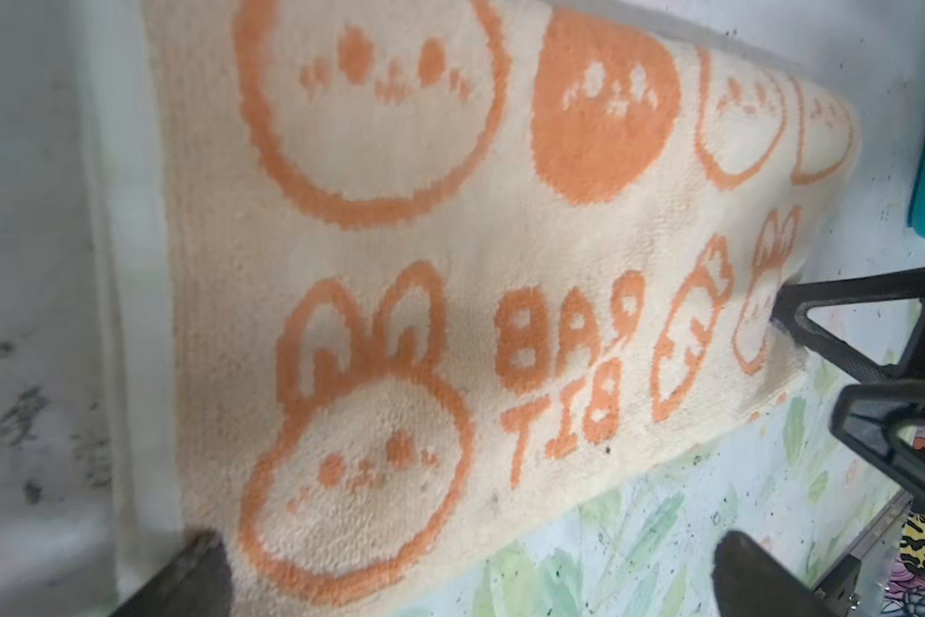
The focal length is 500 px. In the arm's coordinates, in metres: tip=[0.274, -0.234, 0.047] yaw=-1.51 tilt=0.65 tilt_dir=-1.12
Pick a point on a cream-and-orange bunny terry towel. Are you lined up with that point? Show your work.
Cream-and-orange bunny terry towel: pixel (459, 212)
Where the gripper would land, going straight down: (409, 501)
Error right in the image ≈ 0.012 m
Error up in the image ≈ 0.060 m
Image right, in the arm's axes = (cos(yaw), sin(yaw)) = (cos(-1.51), sin(-1.51)) = (0.061, -0.998)
Image up, in the arm's axes = (-sin(yaw), cos(yaw)) = (0.998, 0.061)
Move = error right × image right + error up × image up = 0.012 × (0.061, -0.998) + 0.060 × (0.998, 0.061) = (0.061, -0.008) m
New position = tip + move = (0.274, -0.234) + (0.061, -0.008) = (0.335, -0.242) m
Distance to move = √(0.061² + (-0.008)²) = 0.062 m
Lined up (within 0.02 m)? 0.062 ≥ 0.02, so no
